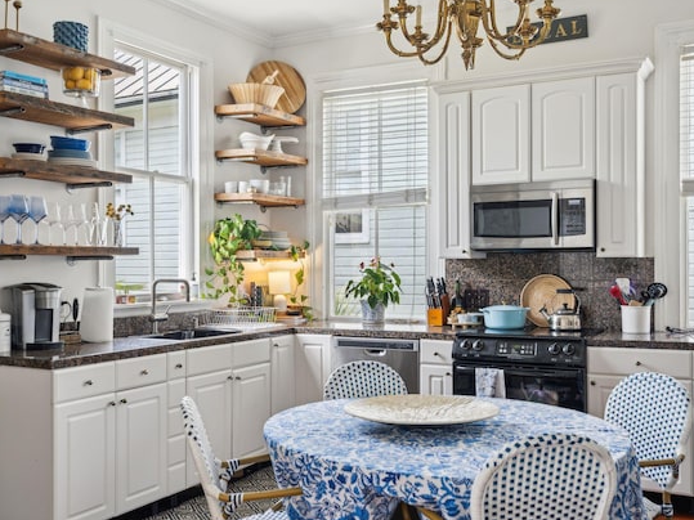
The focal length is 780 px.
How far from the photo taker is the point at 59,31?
13.0 feet

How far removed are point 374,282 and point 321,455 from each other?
117 inches

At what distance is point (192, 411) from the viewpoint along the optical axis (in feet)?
8.71

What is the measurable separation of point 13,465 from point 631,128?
12.2 feet

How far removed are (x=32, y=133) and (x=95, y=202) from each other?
0.52m

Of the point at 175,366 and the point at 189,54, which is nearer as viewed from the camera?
the point at 175,366

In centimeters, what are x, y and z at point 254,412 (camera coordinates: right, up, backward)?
(-56, -93, -476)

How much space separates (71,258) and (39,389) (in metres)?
0.98

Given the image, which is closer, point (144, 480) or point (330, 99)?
point (144, 480)

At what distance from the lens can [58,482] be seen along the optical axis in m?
3.42

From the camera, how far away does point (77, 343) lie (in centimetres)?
409

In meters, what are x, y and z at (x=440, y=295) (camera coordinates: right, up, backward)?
(0.62, -0.24, -5.23)

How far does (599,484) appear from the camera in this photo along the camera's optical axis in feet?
6.56

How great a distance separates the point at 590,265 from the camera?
4.92 meters

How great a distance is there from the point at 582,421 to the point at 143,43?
3461 millimetres

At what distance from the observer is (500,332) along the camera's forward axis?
180 inches

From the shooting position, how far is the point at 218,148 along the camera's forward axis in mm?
5457

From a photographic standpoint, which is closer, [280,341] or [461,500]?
[461,500]

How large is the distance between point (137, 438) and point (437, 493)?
219 cm

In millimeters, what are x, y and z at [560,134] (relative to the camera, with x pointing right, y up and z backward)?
(1263, 742, -4669)

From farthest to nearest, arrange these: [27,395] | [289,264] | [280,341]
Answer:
[289,264] → [280,341] → [27,395]

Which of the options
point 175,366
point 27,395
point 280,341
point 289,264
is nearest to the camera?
point 27,395

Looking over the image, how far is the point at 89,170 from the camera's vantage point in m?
3.97
